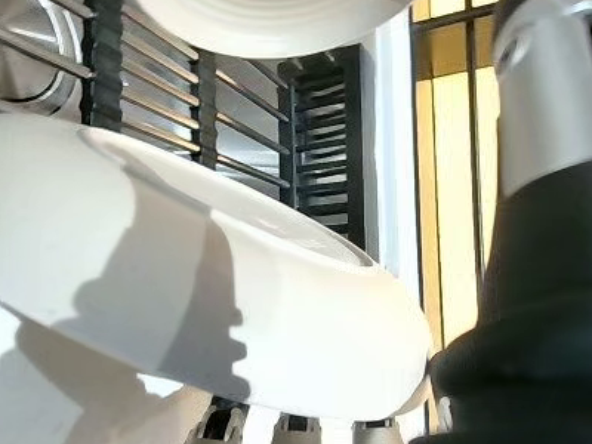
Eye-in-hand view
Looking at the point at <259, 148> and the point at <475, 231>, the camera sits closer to the point at <259, 148>.
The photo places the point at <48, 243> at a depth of 3.4 inches.
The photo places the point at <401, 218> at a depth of 16.7 inches.
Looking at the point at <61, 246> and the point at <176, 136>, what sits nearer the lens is the point at <61, 246>.
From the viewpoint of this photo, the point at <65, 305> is 3.3 inches away.
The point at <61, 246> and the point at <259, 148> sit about 11.7 inches from each other.
